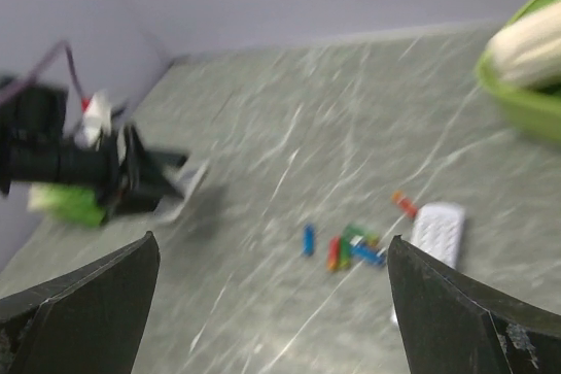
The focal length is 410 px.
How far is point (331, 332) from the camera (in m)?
0.430
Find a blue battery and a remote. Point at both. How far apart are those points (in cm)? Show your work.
Blue battery: at (310, 230), depth ≈ 51.9 cm
Remote: at (437, 229), depth ≈ 43.2 cm
Gap in the image plane ≈ 13.2 cm
Depth gap = 51.9 - 43.2 = 8.7 cm
Straight-line distance = √(gap in the image plane² + depth gap²) = √(13.2² + 8.7²) = 15.8 cm
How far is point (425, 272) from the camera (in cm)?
10.9
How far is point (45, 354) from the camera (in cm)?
8.1
